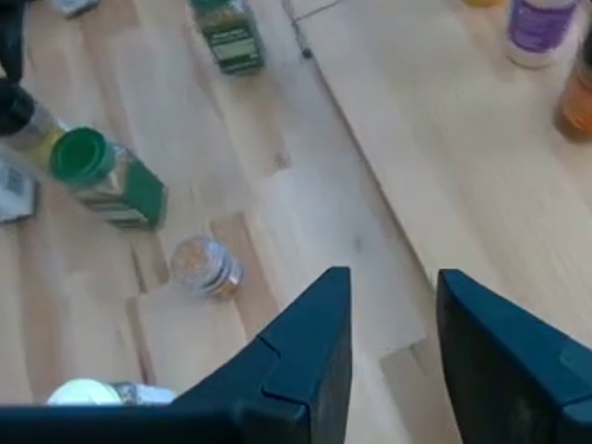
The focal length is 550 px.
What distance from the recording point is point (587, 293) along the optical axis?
0.356 metres

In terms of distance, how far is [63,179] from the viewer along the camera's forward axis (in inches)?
15.71

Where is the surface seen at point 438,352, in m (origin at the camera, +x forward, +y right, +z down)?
(0.406, 0.106, 0.097)

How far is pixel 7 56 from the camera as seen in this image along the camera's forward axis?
0.404 meters

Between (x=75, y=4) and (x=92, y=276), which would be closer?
(x=92, y=276)

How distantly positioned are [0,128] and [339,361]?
0.449 meters

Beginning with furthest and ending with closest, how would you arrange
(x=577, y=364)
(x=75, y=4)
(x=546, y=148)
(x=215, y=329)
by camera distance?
1. (x=75, y=4)
2. (x=215, y=329)
3. (x=546, y=148)
4. (x=577, y=364)

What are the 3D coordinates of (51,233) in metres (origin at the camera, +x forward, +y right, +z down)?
(0.514, -0.217, 0.010)

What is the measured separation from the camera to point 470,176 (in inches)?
15.85

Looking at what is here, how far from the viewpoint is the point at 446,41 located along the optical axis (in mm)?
448

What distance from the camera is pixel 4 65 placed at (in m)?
0.409

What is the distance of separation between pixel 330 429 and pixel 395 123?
37.9cm

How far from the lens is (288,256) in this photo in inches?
18.01

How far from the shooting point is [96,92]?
0.562 m

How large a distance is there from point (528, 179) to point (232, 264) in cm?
23.3

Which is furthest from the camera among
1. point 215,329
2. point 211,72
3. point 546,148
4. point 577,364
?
point 211,72

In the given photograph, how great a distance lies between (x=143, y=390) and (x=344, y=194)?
21.3cm

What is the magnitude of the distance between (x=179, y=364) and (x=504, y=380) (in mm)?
403

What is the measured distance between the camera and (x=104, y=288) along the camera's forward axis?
1.585 ft

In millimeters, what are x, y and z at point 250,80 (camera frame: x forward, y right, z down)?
(529, -42, -136)

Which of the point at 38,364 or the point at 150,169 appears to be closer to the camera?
the point at 38,364

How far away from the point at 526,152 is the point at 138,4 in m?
0.433

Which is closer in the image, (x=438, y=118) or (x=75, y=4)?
(x=438, y=118)
